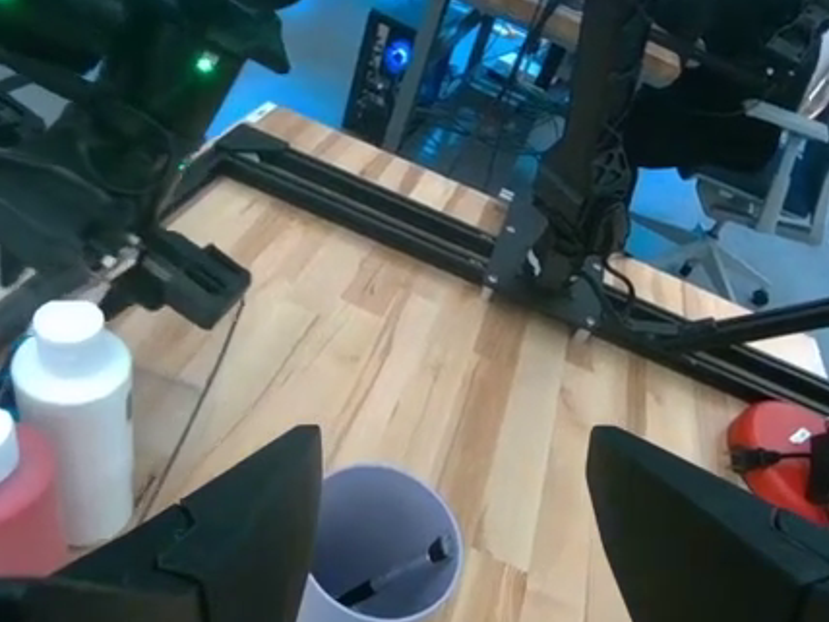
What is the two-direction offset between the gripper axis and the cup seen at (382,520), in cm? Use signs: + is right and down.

(-2.5, +14.2)

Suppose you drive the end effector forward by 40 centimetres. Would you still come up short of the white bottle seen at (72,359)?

No

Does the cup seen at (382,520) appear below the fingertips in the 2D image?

Yes

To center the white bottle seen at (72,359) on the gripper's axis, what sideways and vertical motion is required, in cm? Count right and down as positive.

(-15.6, +4.6)

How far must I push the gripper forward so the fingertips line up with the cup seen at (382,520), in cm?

17.1

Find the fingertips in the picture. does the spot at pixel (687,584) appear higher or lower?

Lower

